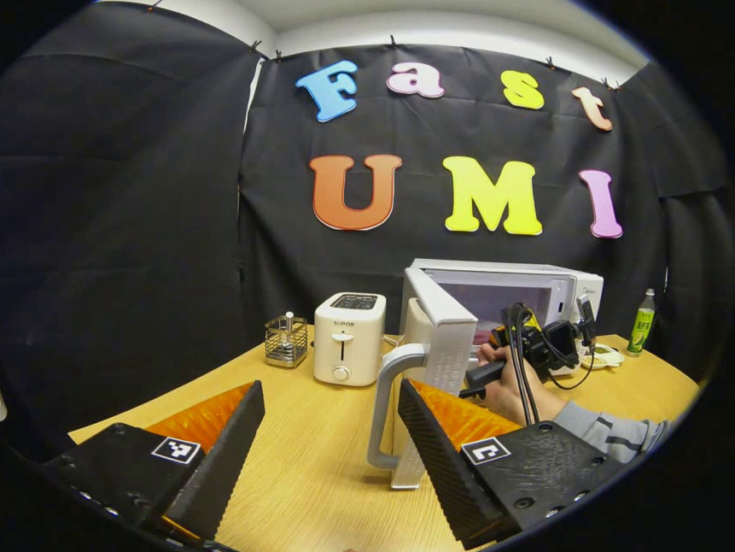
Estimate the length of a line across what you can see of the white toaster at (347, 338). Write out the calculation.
True size: about 11.8 cm
Edges: (314, 336), (383, 341)
Apparent size = sqrt((383 - 314)^2 + (341 - 336)^2) = 69 px
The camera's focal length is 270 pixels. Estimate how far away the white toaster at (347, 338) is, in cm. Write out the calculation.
Distance = focal length * true size / apparent size = 270 * 11.8 / 69 = 46.2 cm
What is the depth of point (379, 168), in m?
0.849
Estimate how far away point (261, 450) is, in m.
0.261
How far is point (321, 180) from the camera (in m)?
0.878
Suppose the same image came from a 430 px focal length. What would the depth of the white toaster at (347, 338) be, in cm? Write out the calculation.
Distance = focal length * true size / apparent size = 430 * 11.8 / 69 = 73.5 cm
